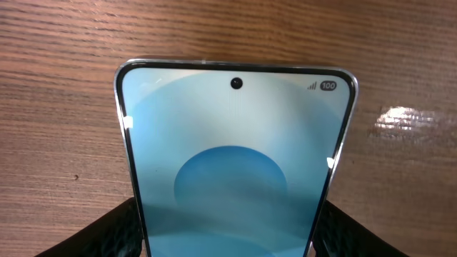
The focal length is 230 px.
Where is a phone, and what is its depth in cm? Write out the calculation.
Location: (233, 127)
Endpoints: (128, 156), (335, 164)
Apparent size = sqrt((335 - 128)**2 + (164 - 156)**2) = 207 px
True size ~ 7.0 cm
Depth = focal length * true size / apparent size = 230 * 7.0 / 207 = 7.8 cm
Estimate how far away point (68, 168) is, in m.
0.12
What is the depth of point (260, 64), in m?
0.11
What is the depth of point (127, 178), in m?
0.13
